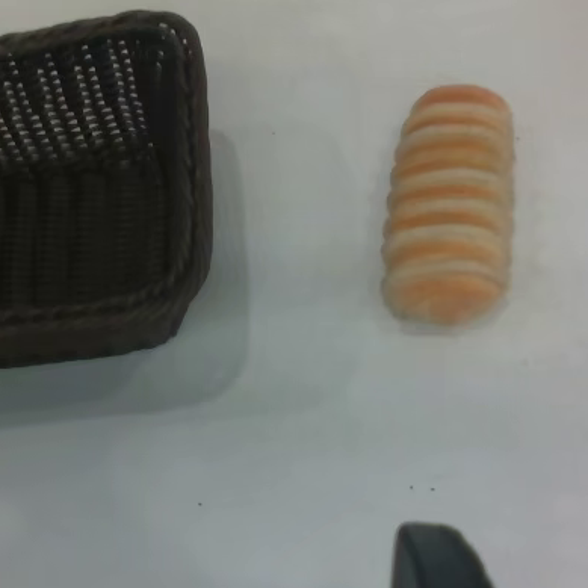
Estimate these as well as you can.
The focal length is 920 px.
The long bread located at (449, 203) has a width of 2.5 in.
